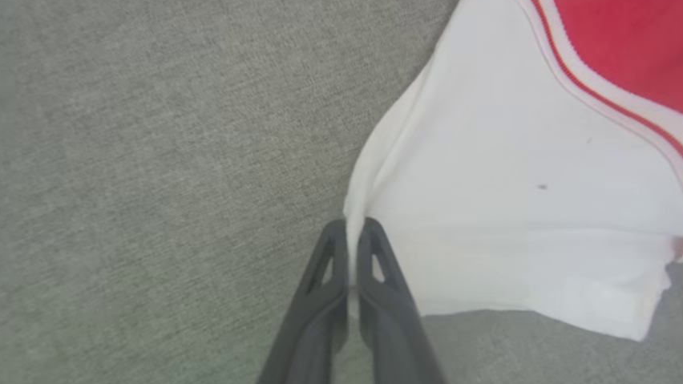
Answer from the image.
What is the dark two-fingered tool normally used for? It is used for gripping and holding things.
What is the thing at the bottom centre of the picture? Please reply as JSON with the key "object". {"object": "gripper"}
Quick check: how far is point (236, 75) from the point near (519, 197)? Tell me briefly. Estimated: 11.4 centimetres.
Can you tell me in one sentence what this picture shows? A dark two-fingered gripper is holding the edge of a white and red piece of fabric, which looks like a garment, over a grey textured surface.
